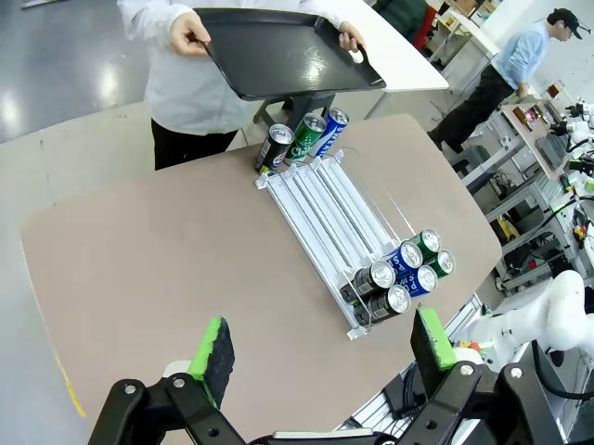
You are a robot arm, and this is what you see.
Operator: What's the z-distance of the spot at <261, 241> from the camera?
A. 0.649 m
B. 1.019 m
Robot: A. 0.649 m
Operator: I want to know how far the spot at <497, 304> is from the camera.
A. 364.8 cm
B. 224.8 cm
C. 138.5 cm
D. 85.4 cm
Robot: B. 224.8 cm
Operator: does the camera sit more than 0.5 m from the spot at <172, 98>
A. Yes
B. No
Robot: A. Yes
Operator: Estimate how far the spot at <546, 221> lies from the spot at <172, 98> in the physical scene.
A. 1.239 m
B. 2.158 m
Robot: B. 2.158 m
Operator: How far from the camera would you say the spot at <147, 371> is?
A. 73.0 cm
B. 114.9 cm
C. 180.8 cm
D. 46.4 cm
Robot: D. 46.4 cm
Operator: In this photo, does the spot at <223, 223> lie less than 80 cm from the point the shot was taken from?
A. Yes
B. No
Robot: A. Yes
